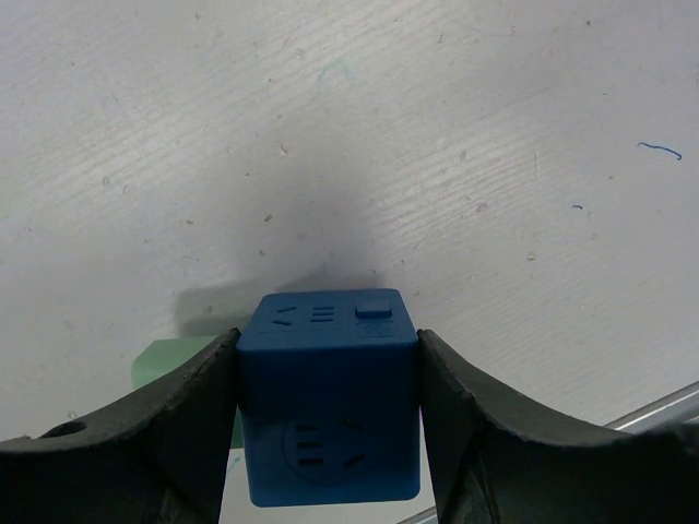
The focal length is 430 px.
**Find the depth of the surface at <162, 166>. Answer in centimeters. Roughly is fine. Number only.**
17

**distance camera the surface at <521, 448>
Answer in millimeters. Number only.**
61

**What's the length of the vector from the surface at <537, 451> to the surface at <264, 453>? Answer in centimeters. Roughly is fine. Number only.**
10

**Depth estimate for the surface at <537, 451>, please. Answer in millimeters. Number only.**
56

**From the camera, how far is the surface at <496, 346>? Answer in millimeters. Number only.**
214

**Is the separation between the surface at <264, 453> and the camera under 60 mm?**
no

